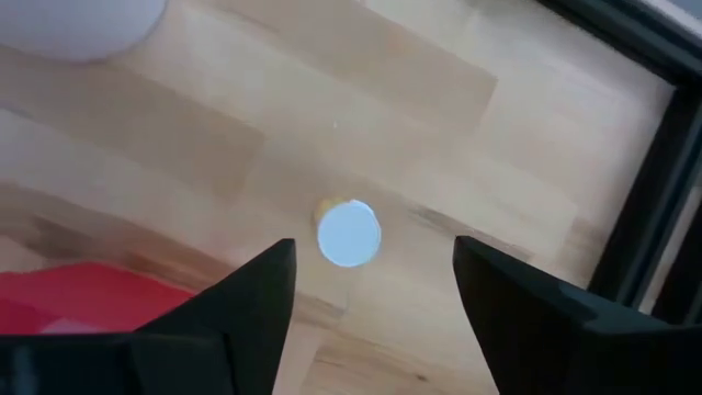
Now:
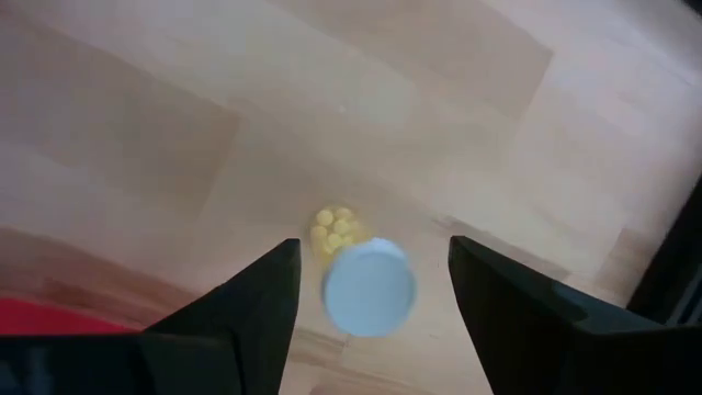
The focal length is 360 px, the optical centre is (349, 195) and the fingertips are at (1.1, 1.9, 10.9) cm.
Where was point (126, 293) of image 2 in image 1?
[182, 264]
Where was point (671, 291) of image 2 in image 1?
[623, 270]
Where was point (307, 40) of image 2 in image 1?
[308, 76]
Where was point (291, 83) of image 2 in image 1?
[297, 107]
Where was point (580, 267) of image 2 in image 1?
[542, 250]
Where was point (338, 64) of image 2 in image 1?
[331, 93]
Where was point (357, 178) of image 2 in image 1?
[349, 175]
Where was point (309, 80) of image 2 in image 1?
[311, 105]
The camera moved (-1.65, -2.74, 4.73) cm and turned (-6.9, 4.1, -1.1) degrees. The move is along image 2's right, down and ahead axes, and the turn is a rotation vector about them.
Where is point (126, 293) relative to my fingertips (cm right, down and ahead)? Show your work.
Match in image 1: (182, 264)
Lens distortion: small
With the camera's turn undone = (182, 264) rotated by (6.9, -4.1, 1.1) degrees = (152, 218)
Disparity in y = 218 - 293 = -75 px
Pixels from centre = 218 - 195 = 23 px
Depth = (focal length * move down - pixels from centre * move ahead) / disparity = (360 * (-2.74) - 23 * 4.73) / (-75) = (-986.4 - 108.79) / (-75) = -1095.19 / (-75) = 14.6 cm
Right of the camera = (x - centre x) * depth / focal length = (126 - 349) * 14.6 / 360 = -9.0 cm
Down from the camera = (y - centre y) * depth / focal length = (293 - 195) * 14.6 / 360 = 4.0 cm
Offset = (right, down, depth) - fingertips = (-9.0, 4.0, 14.6) - (1.1, 1.9, 10.9) = (-10.1, 2.1, 3.7) cm
Would the fingertips close on that exact spot? no
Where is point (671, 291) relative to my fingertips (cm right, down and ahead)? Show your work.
Match in image 1: (623, 270)
Lens distortion: small
With the camera's turn undone = (623, 270) rotated by (6.9, -4.1, 1.1) degrees = (579, 228)
Disparity in x = 579 - 671 = -92 px
Pixels from centre = 579 - 349 = 230 px
Depth = (focal length * move right - pixels from centre * move ahead) / disparity = (360 * (-1.65) - 230 * 4.73) / (-92) = (-594 - 1087.9) / (-92) = -1681.9 / (-92) = 18.3 cm
Right of the camera ~ 16.6 cm
Down from the camera ~ 5.0 cm
Offset = (right, down, depth) - fingertips = (16.6, 5.0, 18.3) - (1.1, 1.9, 10.9) = (15.5, 3.1, 7.4) cm
Would the fingertips close on that exact spot? no
